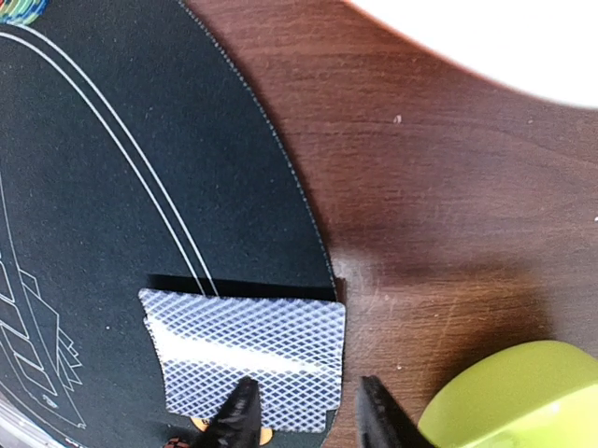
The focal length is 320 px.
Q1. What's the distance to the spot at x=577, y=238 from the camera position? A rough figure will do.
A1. 10 centimeters

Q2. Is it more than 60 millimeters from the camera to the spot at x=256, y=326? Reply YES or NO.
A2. YES

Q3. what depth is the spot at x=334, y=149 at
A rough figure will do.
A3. 10 centimeters

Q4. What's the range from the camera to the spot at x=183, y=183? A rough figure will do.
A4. 11 centimeters

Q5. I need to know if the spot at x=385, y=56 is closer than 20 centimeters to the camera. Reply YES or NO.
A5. YES

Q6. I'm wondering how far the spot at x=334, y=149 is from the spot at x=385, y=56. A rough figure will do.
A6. 3 centimeters

